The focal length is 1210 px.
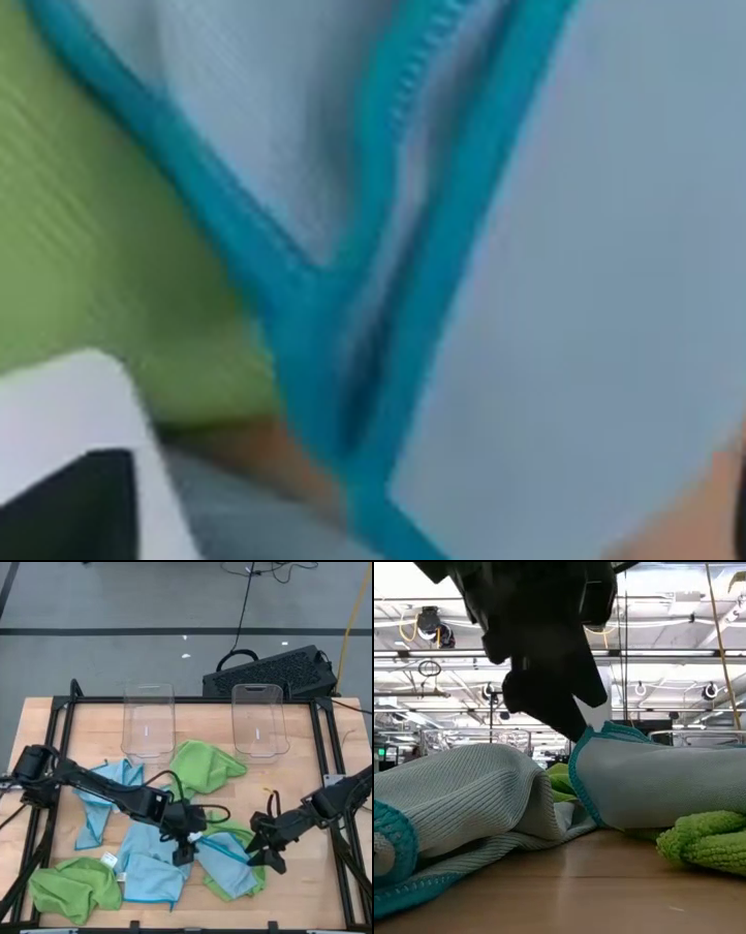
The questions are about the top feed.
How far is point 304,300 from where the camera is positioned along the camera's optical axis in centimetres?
12.7

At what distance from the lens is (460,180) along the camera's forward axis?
0.14m

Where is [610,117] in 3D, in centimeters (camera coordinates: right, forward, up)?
(3.1, 15.8, 2.1)

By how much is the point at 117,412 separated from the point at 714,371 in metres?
0.08

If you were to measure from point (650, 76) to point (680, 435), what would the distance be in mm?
48

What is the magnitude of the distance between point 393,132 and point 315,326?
0.079 ft

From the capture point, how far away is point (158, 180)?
0.538 ft

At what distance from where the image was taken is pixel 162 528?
15.3 centimetres

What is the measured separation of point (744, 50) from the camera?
0.17 m

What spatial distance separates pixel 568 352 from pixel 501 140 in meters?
0.03

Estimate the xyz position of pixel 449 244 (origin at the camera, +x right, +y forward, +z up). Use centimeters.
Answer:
(0.8, 13.3, 0.4)

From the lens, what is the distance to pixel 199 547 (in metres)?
0.16

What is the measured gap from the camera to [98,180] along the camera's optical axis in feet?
0.53

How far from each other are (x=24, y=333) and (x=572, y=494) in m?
0.07

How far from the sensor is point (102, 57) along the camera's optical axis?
0.531 feet

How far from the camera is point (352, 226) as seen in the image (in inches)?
5.14

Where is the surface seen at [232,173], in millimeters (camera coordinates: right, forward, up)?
(-15, 131, 11)

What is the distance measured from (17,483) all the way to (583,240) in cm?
7.9
